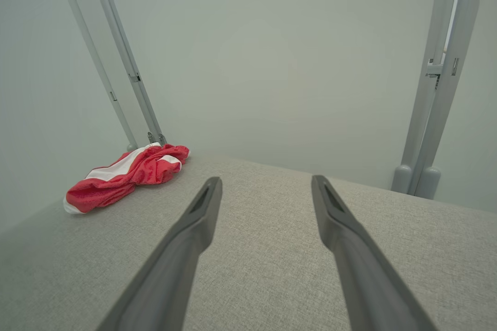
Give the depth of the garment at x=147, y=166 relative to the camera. 0.387 metres or so.
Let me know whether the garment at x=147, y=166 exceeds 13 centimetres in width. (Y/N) N
